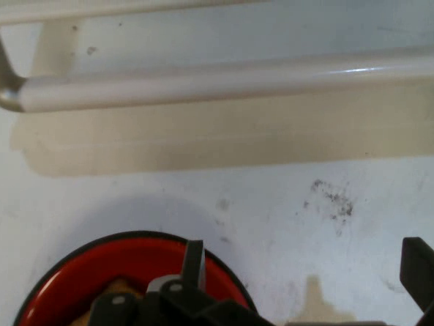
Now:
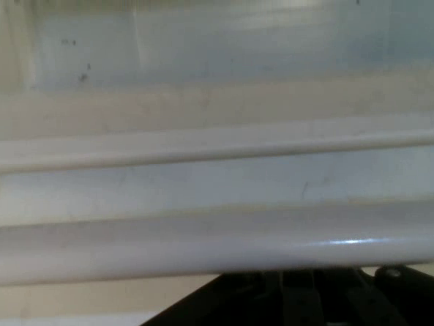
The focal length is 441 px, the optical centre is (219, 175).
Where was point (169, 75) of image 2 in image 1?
out of view
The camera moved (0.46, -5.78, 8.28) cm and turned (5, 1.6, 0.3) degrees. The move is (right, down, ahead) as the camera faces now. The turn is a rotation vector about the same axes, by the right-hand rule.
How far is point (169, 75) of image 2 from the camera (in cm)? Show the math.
Match in image 1: out of view, so can't triangulate
Depth ≈ 29.8 cm
